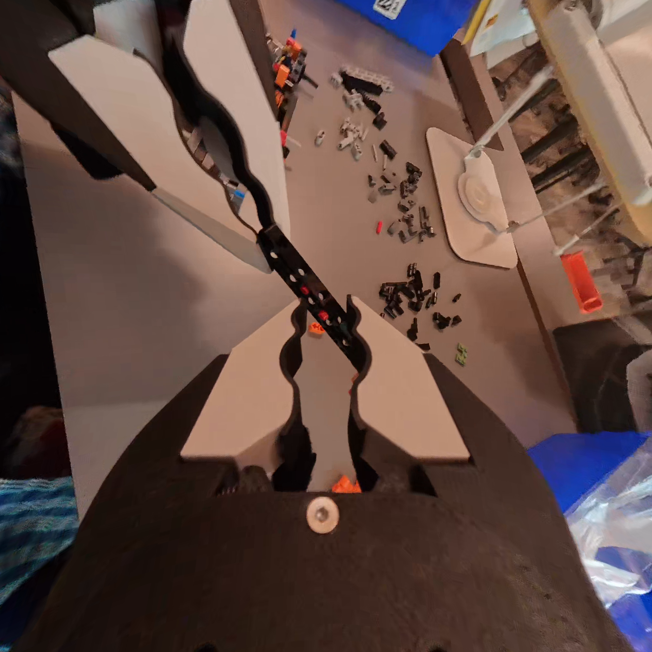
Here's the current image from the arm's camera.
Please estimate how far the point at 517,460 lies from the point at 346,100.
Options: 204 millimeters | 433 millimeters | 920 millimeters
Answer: 433 millimeters
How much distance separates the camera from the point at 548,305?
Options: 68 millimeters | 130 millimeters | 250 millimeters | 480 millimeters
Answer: 480 millimeters
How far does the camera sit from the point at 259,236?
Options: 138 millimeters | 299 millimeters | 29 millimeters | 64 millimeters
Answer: 138 millimeters
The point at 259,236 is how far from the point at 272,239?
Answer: 9 millimeters.
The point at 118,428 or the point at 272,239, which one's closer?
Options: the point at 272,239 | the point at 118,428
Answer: the point at 272,239
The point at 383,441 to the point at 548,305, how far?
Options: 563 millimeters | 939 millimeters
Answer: 563 millimeters
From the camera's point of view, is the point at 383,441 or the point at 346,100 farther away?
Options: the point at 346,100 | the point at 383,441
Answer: the point at 346,100
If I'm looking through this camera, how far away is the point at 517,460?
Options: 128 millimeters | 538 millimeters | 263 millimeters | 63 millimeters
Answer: 63 millimeters
